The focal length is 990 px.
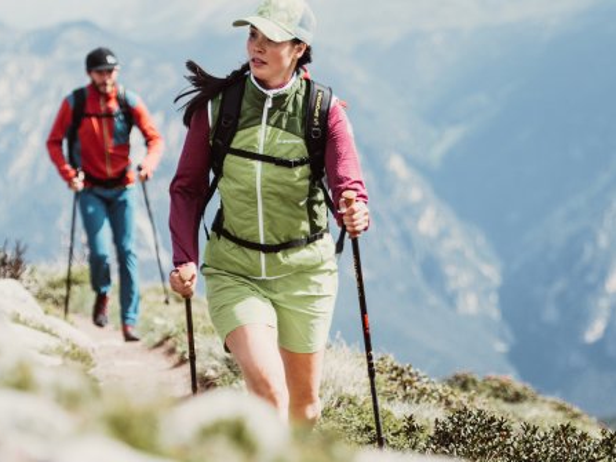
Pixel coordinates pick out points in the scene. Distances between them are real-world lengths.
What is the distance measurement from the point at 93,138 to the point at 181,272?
582 cm

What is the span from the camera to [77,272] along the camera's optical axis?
56.7 feet

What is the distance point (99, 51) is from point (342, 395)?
15.1 feet

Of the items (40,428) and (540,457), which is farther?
(540,457)

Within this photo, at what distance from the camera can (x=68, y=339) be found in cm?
1068

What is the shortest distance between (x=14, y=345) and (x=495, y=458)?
16.5 feet

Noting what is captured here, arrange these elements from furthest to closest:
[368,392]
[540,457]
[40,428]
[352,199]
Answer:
[368,392]
[540,457]
[352,199]
[40,428]

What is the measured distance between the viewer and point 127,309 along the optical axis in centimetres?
1159

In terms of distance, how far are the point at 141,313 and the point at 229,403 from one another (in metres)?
12.9

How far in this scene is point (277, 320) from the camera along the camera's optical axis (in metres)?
5.29

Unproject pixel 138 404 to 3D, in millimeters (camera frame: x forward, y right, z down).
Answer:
(2033, -350, 359)

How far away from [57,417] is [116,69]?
8943 mm

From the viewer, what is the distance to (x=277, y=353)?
492 cm

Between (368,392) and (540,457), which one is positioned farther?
(368,392)

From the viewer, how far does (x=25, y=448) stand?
5.69ft

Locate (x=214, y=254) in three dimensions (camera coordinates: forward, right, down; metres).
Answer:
(5.31, -0.51, 0.13)

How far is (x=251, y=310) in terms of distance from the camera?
4.99 meters

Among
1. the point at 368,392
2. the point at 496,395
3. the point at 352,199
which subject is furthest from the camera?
the point at 496,395

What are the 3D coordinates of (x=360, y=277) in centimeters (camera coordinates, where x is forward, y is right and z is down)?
(564, 30, 27)

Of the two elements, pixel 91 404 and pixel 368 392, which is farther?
pixel 368 392

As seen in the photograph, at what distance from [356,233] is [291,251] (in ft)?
1.18

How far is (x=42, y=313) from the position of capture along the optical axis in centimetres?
1188

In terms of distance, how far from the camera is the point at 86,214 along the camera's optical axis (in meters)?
10.7
